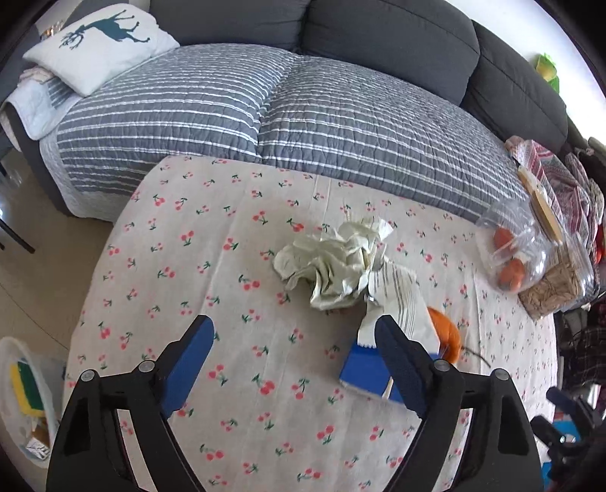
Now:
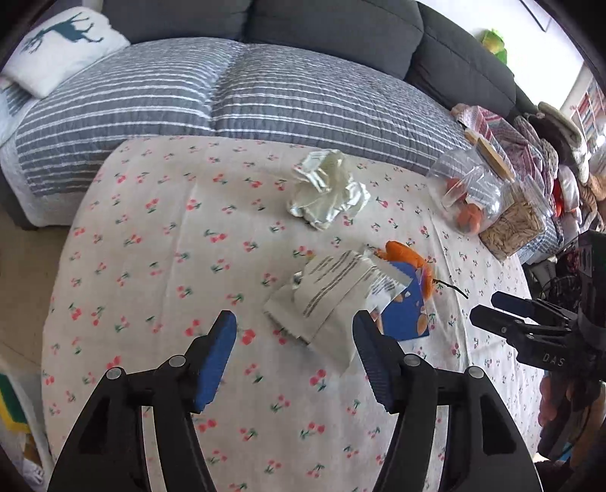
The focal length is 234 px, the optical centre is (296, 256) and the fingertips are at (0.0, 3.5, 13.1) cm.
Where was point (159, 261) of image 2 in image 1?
[190, 301]
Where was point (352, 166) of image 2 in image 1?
[401, 213]
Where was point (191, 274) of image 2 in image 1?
[220, 320]
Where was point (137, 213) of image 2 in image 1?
[172, 243]
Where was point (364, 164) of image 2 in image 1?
[414, 210]
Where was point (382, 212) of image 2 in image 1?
[424, 267]
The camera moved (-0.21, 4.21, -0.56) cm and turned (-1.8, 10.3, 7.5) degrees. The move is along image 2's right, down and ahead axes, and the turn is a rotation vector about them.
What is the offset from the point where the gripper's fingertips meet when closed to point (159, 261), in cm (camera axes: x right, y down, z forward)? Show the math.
Same point in image 1: (190, 301)
Lens distortion: too large to triangulate
Depth ~ 17.1 cm
Right of the camera ~ -11.5 cm
Down from the camera ~ 0.4 cm
Offset = (right, down, depth) - fingertips = (-11.5, 0.4, 17.1) - (0.0, 3.5, 13.1) = (-11.5, -3.1, 4.0) cm
Between the fingers? no
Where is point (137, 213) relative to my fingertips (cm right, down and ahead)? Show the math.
Same point in image 1: (172, 243)
Lens distortion: too large to triangulate
Depth ~ 18.6 cm
Right of the camera ~ -15.5 cm
Down from the camera ~ -4.2 cm
Offset = (right, down, depth) - fingertips = (-15.5, -4.2, 18.6) - (0.0, 3.5, 13.1) = (-15.5, -7.7, 5.5) cm
Between the fingers? no
